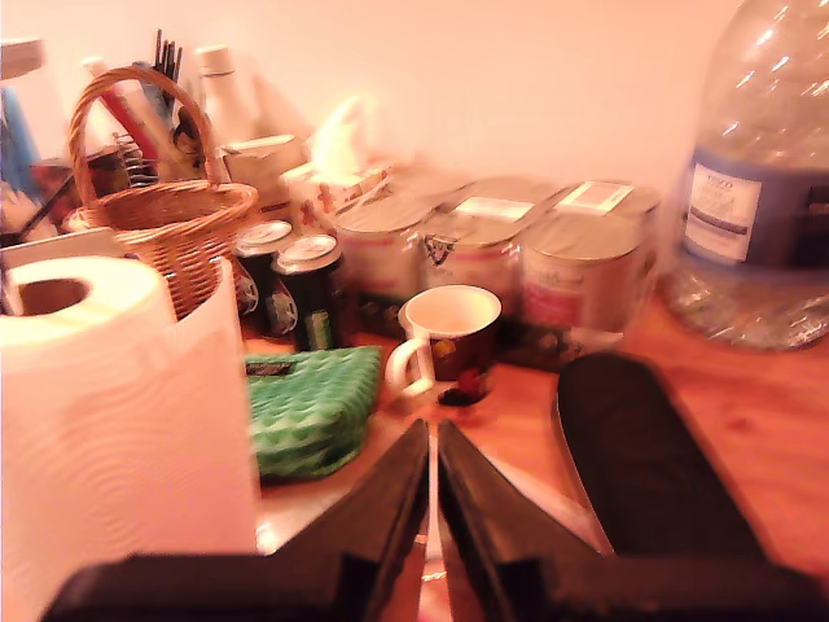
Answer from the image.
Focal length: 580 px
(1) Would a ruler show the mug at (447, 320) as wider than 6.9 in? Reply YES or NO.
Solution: NO
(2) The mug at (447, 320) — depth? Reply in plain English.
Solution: Looking through the camera, the mug at (447, 320) is about 19.9 in away.
